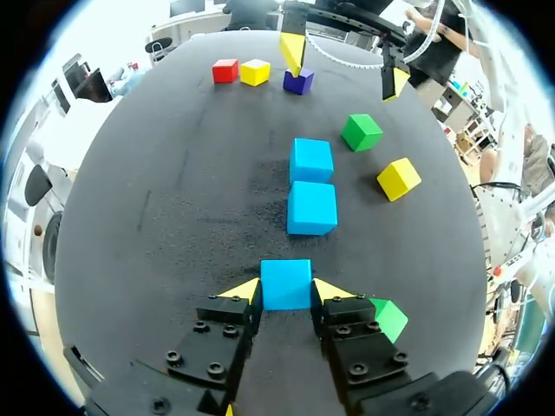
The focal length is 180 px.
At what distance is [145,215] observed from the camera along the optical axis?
12.9cm

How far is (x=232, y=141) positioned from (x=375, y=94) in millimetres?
276

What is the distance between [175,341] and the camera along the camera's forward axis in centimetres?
9.6

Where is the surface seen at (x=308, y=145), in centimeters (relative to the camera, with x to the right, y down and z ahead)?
(1.8, -5.4, 14.0)

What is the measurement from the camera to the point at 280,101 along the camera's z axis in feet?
0.663

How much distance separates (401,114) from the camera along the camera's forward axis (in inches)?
9.63

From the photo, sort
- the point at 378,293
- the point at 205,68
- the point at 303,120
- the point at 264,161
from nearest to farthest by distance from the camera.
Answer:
the point at 378,293
the point at 264,161
the point at 303,120
the point at 205,68

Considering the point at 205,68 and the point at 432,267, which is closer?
the point at 432,267

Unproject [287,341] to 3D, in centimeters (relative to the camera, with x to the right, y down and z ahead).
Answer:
(0.1, 9.6, 11.2)

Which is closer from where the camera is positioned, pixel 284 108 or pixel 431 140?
pixel 284 108

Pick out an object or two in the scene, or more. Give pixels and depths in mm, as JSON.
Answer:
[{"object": "purple cube", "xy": [299, 82], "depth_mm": 196}, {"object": "end blue cube", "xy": [286, 284], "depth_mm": 102}, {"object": "green cube", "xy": [389, 318], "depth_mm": 98}]

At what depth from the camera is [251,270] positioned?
12.8cm

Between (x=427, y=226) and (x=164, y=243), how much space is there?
0.882 feet

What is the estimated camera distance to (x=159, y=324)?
3.89 inches

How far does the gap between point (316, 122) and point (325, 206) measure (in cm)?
12.5

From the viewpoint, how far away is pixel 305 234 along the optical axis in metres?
0.144

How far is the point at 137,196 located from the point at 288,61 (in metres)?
0.183

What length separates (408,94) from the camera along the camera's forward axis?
0.984 feet
